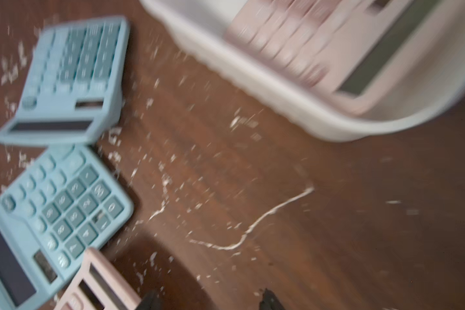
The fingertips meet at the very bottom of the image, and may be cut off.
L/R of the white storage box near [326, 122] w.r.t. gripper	Right
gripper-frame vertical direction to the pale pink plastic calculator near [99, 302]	Down
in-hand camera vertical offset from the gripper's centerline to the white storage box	Up by 58 mm
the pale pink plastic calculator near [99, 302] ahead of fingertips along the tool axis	65 mm
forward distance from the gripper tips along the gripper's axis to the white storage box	75 mm
